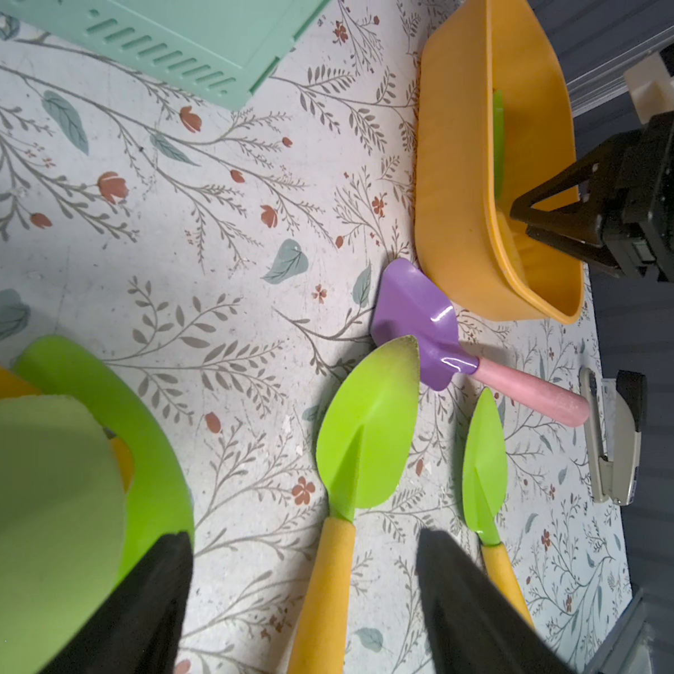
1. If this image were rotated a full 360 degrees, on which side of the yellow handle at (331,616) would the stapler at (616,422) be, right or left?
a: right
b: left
a
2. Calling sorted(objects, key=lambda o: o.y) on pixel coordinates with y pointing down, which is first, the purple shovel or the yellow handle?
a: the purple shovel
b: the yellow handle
a
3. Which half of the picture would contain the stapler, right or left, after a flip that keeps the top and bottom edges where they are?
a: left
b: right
a
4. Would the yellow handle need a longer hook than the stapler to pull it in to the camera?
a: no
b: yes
a
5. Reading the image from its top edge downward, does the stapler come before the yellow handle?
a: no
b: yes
b
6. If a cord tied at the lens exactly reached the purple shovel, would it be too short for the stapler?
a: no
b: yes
b
